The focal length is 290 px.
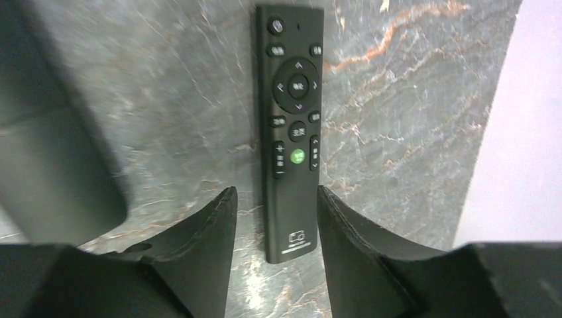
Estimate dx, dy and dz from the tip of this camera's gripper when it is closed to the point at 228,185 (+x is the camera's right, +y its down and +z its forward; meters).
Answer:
(-0.028, -0.002, 0.016)

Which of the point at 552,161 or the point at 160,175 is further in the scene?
the point at 552,161

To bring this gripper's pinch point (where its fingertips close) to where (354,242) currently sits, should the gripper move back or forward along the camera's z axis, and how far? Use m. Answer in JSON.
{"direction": "back", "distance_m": 0.071}

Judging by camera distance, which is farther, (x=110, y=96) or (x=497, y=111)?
(x=497, y=111)

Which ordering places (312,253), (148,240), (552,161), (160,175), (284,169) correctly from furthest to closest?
(552,161), (312,253), (284,169), (160,175), (148,240)

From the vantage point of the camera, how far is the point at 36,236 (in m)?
0.119

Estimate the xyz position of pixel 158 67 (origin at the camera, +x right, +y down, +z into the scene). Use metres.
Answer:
(-0.056, -0.042, 0.130)

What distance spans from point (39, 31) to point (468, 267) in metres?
0.147

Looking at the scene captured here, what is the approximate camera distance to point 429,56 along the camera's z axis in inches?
8.87

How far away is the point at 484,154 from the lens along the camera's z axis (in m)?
0.322

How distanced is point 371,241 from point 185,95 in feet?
0.356

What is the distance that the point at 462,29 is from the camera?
23.8cm

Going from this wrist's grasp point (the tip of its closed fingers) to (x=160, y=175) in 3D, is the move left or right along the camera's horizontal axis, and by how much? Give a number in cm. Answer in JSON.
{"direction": "left", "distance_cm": 5.9}

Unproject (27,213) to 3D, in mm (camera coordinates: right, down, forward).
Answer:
(-102, 22, 115)

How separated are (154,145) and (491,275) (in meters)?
0.138

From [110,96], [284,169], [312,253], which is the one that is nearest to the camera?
[110,96]

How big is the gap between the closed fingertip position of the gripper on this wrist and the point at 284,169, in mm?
22

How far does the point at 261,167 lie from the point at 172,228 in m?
0.086

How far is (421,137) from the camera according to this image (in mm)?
250

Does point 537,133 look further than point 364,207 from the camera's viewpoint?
Yes

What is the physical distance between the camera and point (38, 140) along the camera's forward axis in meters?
0.108

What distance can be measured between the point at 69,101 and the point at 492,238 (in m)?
0.443

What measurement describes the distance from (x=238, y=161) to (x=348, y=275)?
99mm

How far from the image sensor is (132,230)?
0.145 metres

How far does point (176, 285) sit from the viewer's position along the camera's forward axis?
0.061m

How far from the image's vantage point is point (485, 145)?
1.044ft

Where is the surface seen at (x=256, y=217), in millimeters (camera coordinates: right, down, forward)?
(-15, 37, 183)
